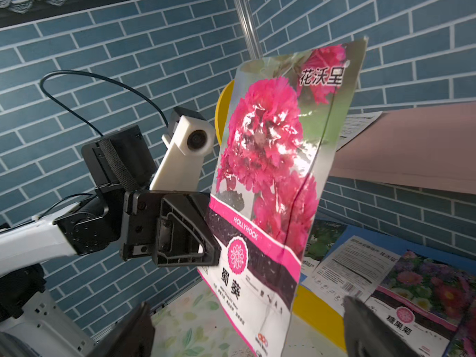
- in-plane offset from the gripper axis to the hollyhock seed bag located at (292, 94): right 3.2 cm, then up 6.3 cm
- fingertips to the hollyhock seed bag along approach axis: 9.7 cm
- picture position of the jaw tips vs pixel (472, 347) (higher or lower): higher
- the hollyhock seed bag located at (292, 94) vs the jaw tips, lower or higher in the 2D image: higher
